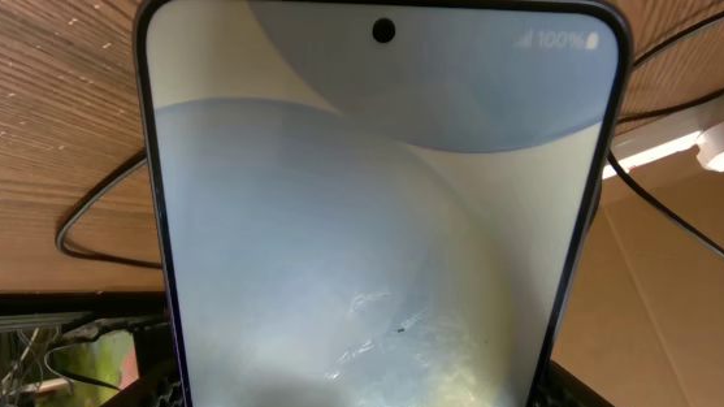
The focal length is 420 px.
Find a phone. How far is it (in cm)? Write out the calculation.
Position in the image: (377, 134)
Endpoints: (160, 233), (584, 233)
Size in pixels = 584 - 160 = 424 px
Physical size ~ 7.7 cm
Distance from the camera = focal length * physical size / size in pixels = 420 * 7.7 / 424 = 7.6 cm
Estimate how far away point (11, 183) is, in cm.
20.4
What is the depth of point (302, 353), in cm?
8.9
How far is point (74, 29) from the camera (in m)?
0.134
